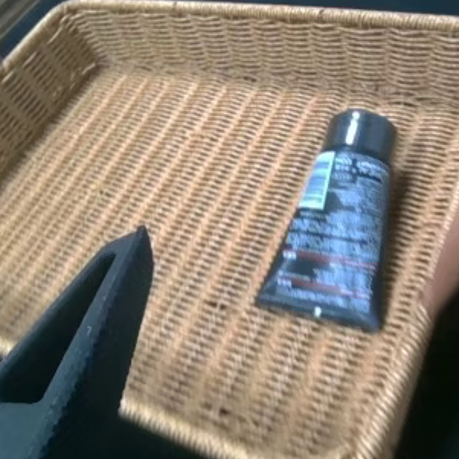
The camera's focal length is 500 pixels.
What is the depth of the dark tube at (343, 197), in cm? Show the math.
True size ≈ 12.7 cm
Opposite edges: (317, 317), (363, 110)
Size in the image = √((363 - 317)² + (317 - 110)²) = 212 px
Depth = focal length · true size / size in the image = 500 · 12.7 / 212 = 30.0 cm
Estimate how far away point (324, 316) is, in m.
0.283
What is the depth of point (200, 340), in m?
0.300
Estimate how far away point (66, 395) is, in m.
0.079
